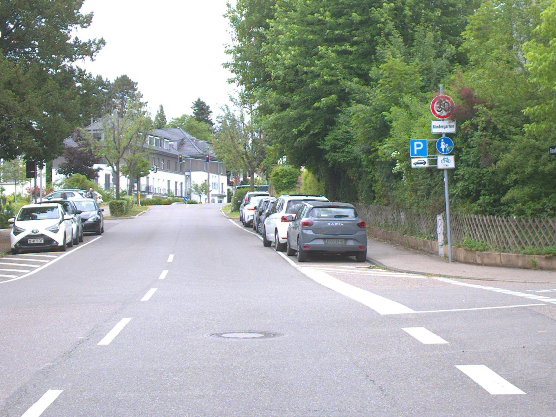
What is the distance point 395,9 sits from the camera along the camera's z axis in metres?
42.6

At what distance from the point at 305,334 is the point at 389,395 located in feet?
13.8

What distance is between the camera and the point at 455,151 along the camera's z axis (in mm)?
28954

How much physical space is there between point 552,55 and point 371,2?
19285 millimetres

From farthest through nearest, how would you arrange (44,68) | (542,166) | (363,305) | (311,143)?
(311,143), (44,68), (542,166), (363,305)

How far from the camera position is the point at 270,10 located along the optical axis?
1898 inches

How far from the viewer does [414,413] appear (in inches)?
322

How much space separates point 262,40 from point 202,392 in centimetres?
4104

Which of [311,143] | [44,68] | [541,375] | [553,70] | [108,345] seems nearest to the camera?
[541,375]

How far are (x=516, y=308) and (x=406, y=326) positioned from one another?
2.41 metres

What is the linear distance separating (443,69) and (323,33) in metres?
10.0

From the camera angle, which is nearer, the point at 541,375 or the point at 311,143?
the point at 541,375

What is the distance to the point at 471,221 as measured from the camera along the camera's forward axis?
28.8m

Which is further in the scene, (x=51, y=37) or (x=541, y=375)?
(x=51, y=37)

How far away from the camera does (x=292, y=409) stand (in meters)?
8.30

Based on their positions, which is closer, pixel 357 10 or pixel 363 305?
pixel 363 305

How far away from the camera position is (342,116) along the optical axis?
46.0 meters

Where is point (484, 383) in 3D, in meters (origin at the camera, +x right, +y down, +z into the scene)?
(1.63, 1.37, 9.39)

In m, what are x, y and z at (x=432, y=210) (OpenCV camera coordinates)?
(4.24, 0.04, 32.68)

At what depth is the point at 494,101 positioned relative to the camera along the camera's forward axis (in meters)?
29.0

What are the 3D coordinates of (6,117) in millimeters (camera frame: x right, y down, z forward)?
(-9177, -3039, 40295)

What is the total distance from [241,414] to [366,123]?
29.6m

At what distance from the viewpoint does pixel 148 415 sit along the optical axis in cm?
816
